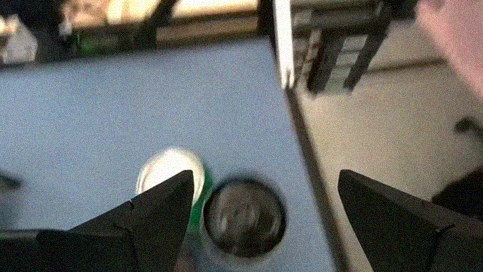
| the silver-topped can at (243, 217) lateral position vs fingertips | 1 centimetre to the left. |
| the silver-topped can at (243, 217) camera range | 15 centimetres. |
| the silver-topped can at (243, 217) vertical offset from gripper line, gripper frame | 4 centimetres down. |
